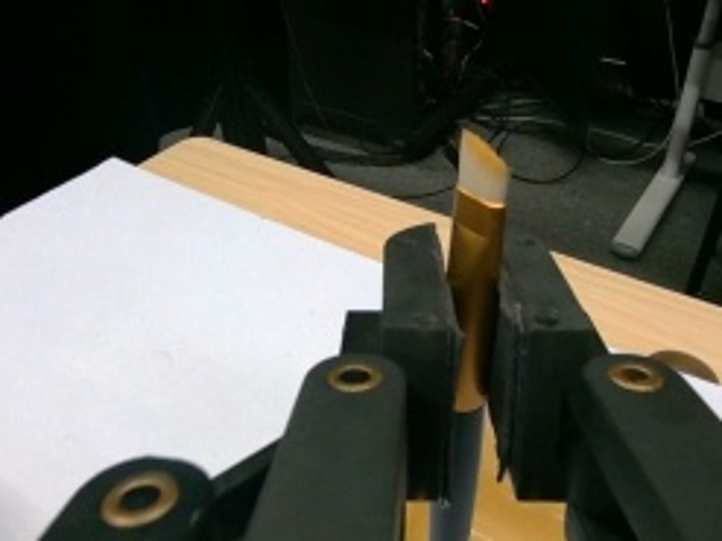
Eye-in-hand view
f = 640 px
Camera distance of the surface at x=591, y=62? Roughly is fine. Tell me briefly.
About 6 feet from the camera.

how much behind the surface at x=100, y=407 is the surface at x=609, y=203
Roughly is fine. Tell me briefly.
4 feet behind.

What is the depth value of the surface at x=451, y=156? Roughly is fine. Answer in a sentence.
I'd say 6 feet.

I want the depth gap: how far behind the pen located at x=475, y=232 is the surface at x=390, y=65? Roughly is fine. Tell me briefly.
Around 5 feet deeper.

